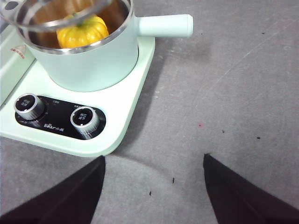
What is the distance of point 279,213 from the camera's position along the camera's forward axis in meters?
0.067

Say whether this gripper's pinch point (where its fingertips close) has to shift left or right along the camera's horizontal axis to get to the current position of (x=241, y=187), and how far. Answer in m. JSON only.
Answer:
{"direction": "right", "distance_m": 0.034}

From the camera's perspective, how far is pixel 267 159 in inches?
12.45

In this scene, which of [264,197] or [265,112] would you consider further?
[265,112]

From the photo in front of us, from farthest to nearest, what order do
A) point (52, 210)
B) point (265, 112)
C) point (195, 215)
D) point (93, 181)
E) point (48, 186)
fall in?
point (265, 112)
point (48, 186)
point (195, 215)
point (93, 181)
point (52, 210)

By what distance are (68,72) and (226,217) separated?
0.260 metres

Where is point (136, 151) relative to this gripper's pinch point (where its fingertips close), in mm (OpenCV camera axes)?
(-27, 34, 208)

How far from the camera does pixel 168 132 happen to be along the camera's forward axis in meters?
0.345

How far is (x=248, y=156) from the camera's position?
12.58 inches

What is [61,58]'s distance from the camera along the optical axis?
0.258 meters

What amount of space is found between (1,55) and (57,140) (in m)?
0.162

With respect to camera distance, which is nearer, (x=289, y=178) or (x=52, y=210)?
(x=52, y=210)

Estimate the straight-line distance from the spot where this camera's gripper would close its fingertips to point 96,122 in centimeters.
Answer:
17.7

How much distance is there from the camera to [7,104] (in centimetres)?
31.5

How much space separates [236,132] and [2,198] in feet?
1.197

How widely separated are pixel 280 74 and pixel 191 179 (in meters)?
0.265

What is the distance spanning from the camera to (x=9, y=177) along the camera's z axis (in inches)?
12.42

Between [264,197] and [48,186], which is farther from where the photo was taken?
[48,186]

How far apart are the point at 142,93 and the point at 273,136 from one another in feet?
0.748

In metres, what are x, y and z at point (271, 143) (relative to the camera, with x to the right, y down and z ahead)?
(0.183, 0.049, 0.329)

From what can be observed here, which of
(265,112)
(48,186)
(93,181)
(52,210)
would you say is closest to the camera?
(52,210)

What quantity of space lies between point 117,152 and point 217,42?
0.303m

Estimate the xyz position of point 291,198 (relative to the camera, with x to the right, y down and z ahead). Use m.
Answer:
(0.190, 0.120, 0.288)

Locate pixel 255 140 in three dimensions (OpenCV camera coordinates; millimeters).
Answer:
(160, 46, 332)

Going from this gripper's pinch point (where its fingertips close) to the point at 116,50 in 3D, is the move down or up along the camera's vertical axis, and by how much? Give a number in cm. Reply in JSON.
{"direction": "up", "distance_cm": 11.0}

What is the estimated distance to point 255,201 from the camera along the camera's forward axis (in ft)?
0.243

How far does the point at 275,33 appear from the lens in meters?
0.452
